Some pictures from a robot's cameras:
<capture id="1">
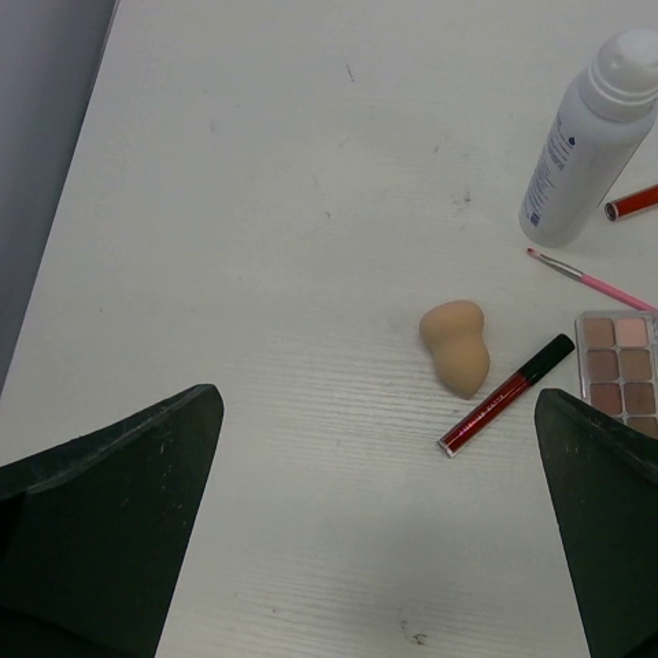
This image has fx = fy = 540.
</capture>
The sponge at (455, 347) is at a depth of 312 mm.
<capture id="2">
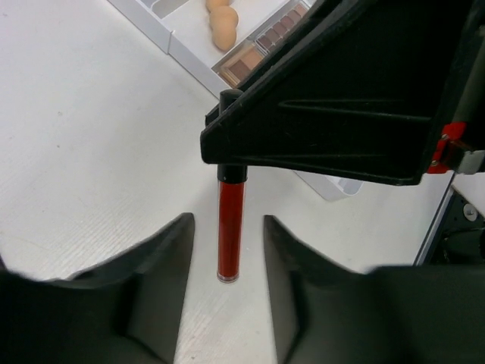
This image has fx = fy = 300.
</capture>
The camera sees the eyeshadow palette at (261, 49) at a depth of 426 mm.
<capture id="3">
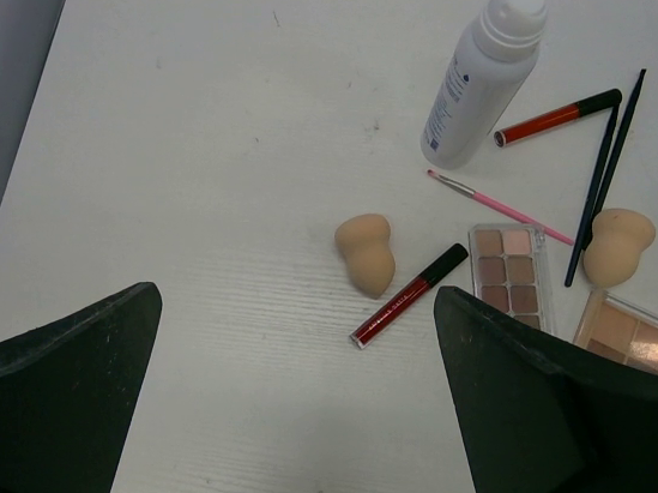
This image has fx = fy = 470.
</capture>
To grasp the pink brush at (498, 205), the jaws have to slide right.
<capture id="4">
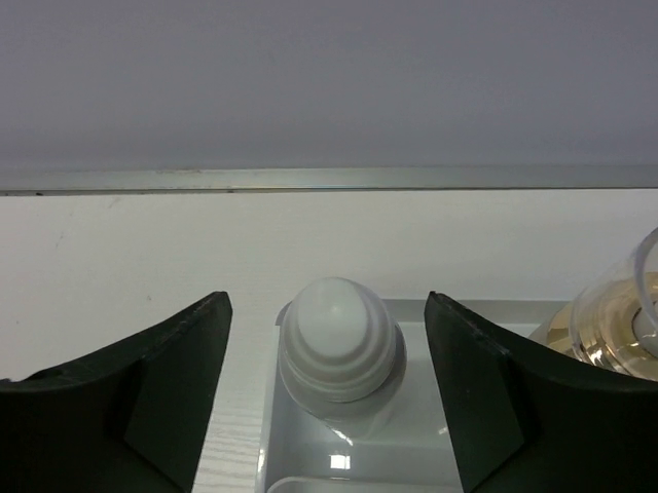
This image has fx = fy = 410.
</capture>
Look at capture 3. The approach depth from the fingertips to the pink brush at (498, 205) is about 162 mm.
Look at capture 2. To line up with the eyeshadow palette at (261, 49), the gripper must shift right.
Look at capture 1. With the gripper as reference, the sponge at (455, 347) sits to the right.
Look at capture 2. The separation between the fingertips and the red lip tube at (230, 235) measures 12 mm.
